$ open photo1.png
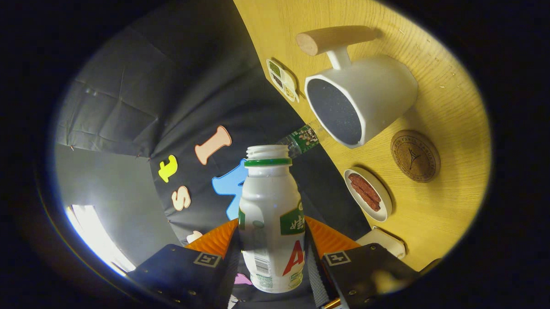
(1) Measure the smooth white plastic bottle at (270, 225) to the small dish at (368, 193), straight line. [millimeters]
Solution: They're about 300 millimeters apart.
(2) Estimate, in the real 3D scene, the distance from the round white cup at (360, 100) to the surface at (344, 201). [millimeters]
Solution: About 712 millimeters.
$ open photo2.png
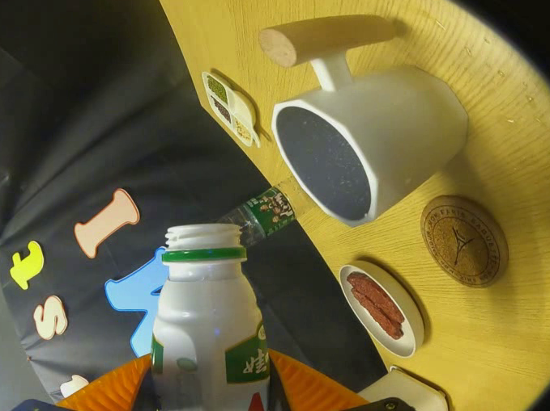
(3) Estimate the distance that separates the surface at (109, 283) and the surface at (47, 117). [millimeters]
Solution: Roughly 717 millimeters in a straight line.
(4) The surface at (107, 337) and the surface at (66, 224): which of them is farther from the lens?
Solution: That would be the surface at (66, 224).
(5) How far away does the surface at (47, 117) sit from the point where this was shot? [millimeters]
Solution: 609 millimeters from the camera.
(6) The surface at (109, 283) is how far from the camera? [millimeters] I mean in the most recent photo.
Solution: Estimated at 722 millimeters.
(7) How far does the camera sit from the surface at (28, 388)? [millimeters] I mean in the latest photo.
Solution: The surface at (28, 388) sits about 510 millimeters away.
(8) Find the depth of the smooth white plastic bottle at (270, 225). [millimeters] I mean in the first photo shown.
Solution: I'd say 93 millimeters.
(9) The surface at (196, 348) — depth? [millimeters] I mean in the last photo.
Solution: The camera is 82 millimeters from the surface at (196, 348).
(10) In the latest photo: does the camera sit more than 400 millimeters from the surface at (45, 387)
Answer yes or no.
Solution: Yes
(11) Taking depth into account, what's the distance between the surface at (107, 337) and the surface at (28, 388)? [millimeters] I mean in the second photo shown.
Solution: approx 739 millimeters
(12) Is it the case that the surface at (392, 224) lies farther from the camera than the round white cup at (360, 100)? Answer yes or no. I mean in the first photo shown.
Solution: Yes
